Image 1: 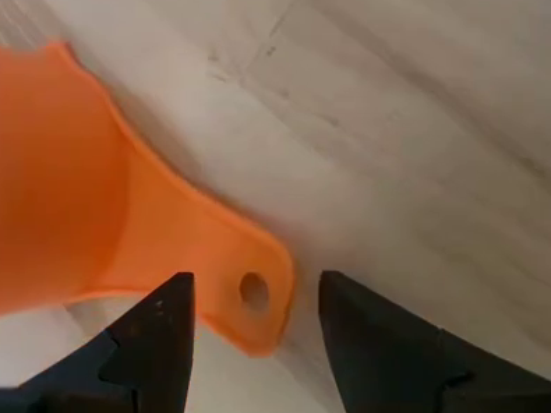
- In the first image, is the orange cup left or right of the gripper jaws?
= left
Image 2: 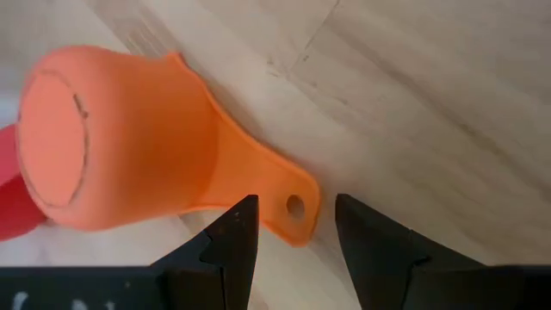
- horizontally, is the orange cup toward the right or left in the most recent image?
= left
